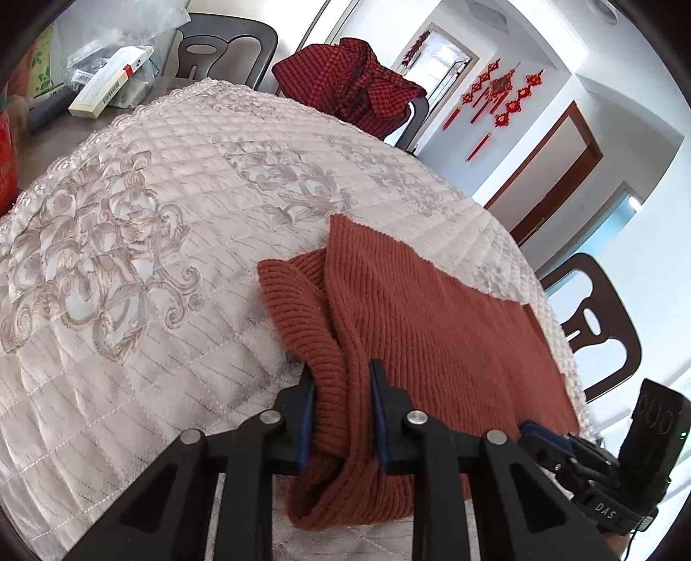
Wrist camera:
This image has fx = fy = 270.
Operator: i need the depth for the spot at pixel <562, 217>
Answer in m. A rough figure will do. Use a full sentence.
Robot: From the viewpoint of this photo, the spot at pixel <562, 217> is 2.05 meters away.
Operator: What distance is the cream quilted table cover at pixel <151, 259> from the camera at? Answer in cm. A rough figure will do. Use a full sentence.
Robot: Along the camera's viewing axis, the cream quilted table cover at pixel <151, 259> is 12 centimeters out.
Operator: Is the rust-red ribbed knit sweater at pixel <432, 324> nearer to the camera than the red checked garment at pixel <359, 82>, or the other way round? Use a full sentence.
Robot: Looking at the red checked garment at pixel <359, 82> and the rust-red ribbed knit sweater at pixel <432, 324>, the camera sits closer to the rust-red ribbed knit sweater.
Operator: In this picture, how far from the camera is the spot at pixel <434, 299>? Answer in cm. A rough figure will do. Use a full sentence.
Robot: The distance between the lens and the spot at pixel <434, 299> is 19 centimeters.
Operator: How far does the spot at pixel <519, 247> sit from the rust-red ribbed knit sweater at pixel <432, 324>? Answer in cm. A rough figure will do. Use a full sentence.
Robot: The real-world distance between the rust-red ribbed knit sweater at pixel <432, 324> and the spot at pixel <519, 247> is approximately 316 centimeters.
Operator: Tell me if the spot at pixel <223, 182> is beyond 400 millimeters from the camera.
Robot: no
